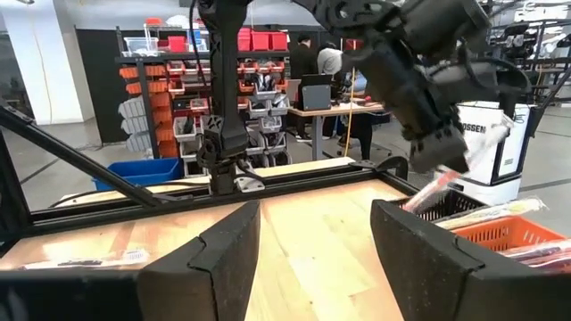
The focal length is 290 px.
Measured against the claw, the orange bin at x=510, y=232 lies right.
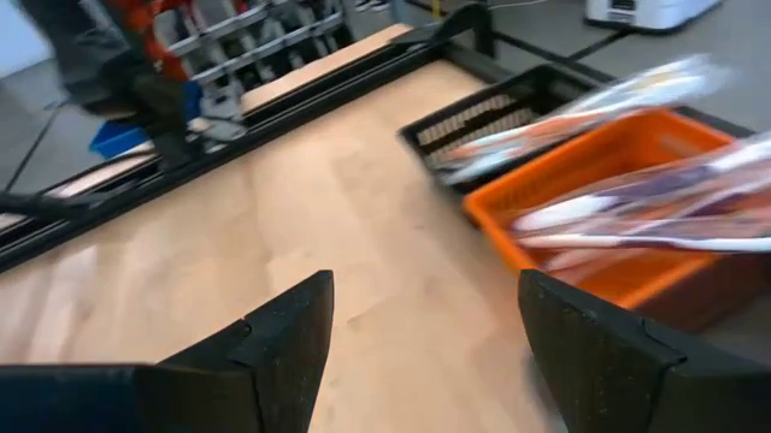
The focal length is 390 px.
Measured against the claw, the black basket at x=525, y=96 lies right.
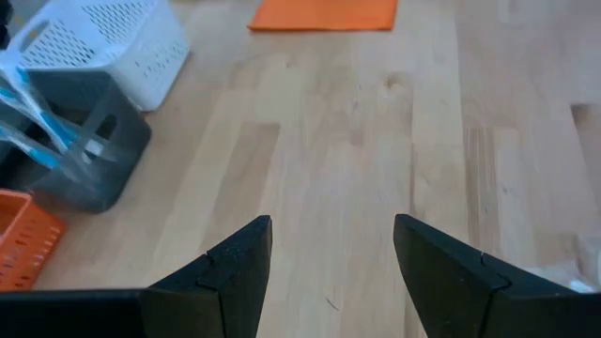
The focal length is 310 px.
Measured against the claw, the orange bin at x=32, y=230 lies left.
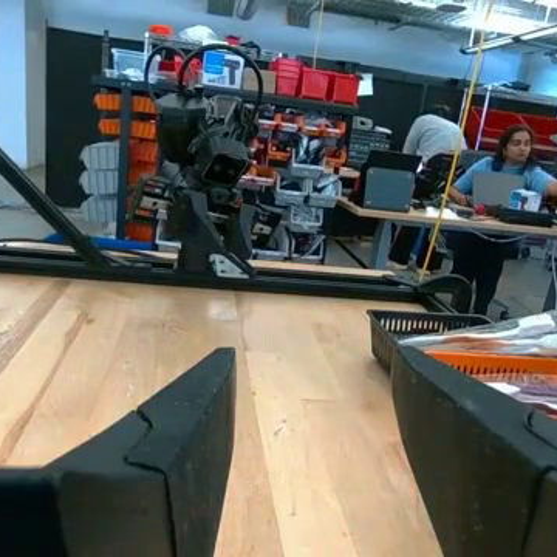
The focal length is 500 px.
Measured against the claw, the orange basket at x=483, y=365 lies right.
